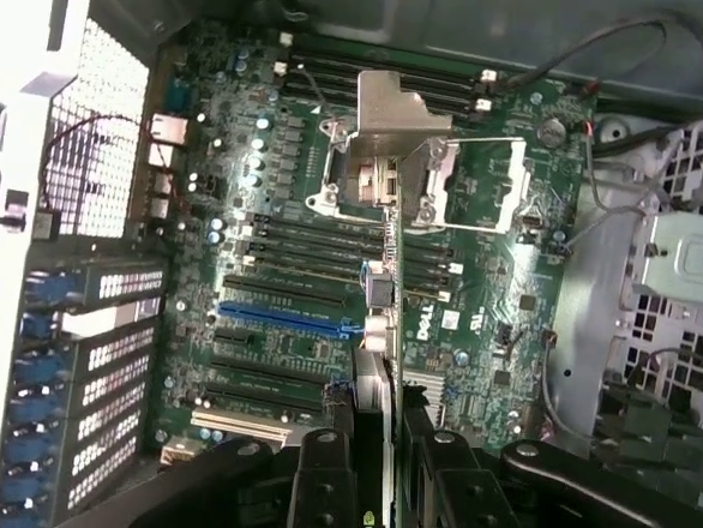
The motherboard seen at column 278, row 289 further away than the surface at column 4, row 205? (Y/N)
Y.
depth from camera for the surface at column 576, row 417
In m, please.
Around 0.361 metres.
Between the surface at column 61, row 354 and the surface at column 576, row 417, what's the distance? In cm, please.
Around 35.2 centimetres.
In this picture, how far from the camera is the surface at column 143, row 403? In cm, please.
Around 34.2 centimetres.
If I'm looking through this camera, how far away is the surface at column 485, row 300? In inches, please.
Around 13.6 inches.
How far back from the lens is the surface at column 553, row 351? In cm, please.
Around 36.0 centimetres.
